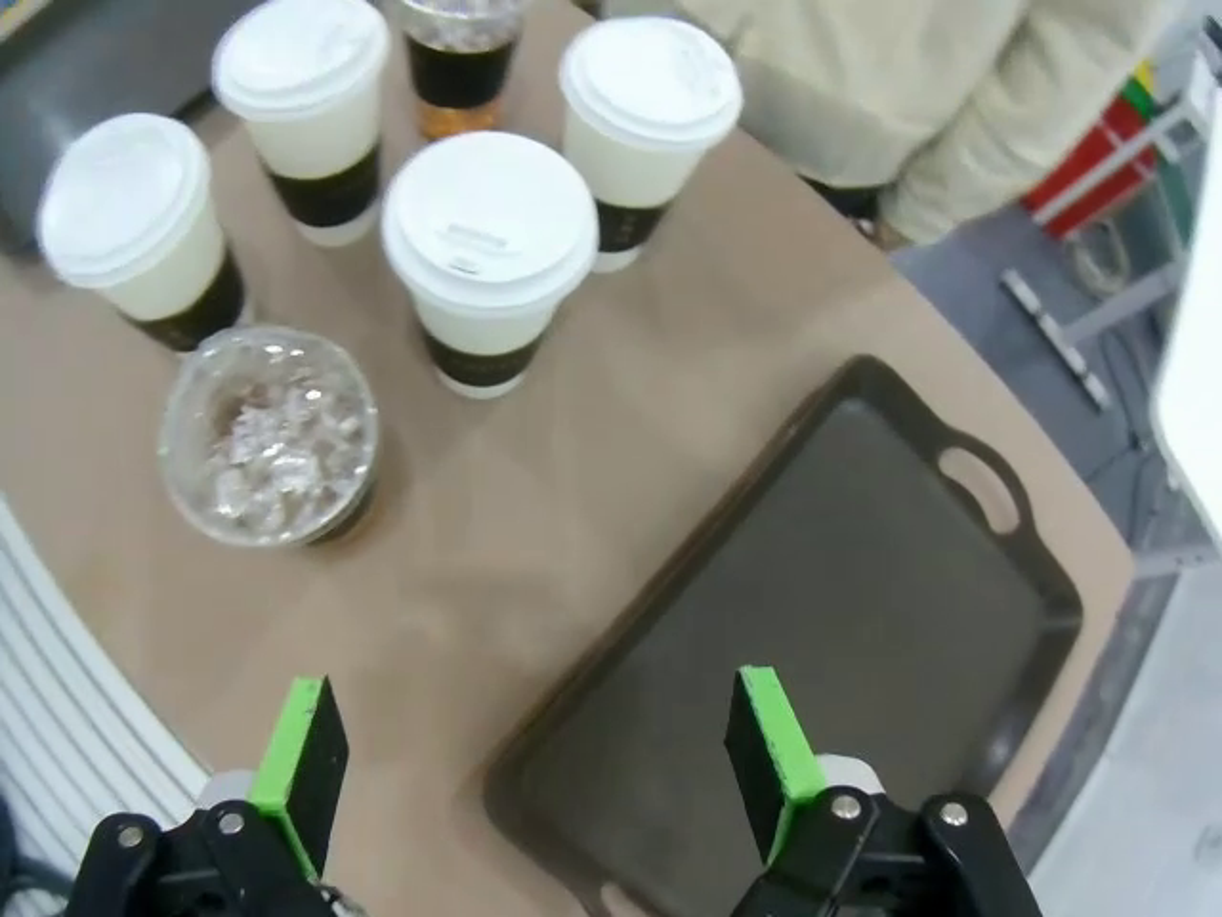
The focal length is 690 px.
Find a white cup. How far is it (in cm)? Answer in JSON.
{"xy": [489, 224], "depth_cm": 26.1}
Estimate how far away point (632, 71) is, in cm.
29.5
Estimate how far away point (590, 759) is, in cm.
38.4
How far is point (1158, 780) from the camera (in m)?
1.242
